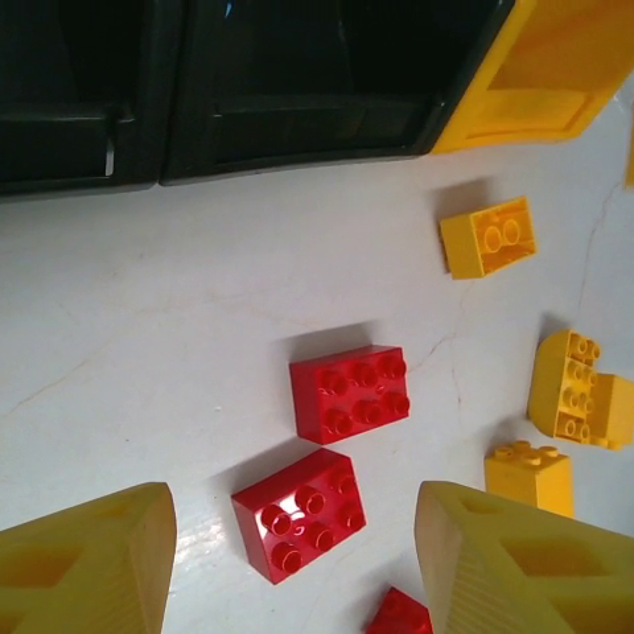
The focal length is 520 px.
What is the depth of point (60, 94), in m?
0.17
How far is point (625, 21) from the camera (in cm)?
24.7
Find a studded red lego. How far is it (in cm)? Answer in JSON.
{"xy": [400, 614], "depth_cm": 23.4}
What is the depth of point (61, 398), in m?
0.17
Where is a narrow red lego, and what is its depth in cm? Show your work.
Location: (304, 509)
Edges: (246, 543), (356, 486)
Size in the image = sqrt((356 - 246)**2 + (543 - 486)**2) = 124 px
True size ~ 4.9 cm
Depth = focal length * true size / size in the image = 520 * 4.9 / 124 = 20.5 cm
